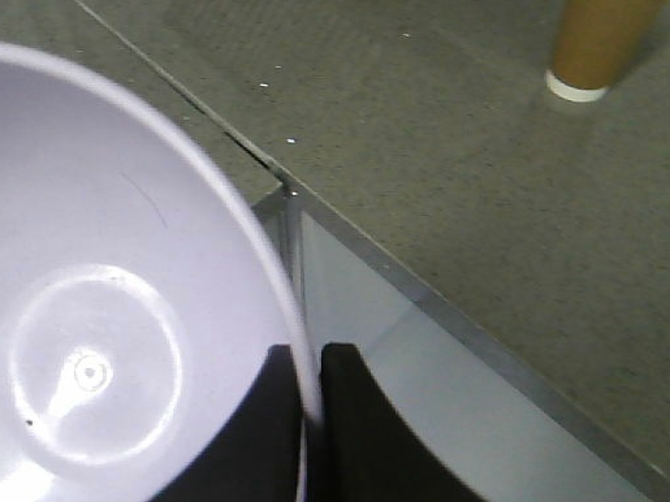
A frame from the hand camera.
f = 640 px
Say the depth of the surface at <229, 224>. 13.7 centimeters.
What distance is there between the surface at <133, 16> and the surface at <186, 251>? About 65.1 centimeters, straight-line.
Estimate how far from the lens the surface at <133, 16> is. Around 71.8 centimeters.
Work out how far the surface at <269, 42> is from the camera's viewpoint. It's roughly 69.0 centimeters from the lens.
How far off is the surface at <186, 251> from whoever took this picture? Estimated at 15.4 centimeters.
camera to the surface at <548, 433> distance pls I'd estimate 52.3 centimeters.
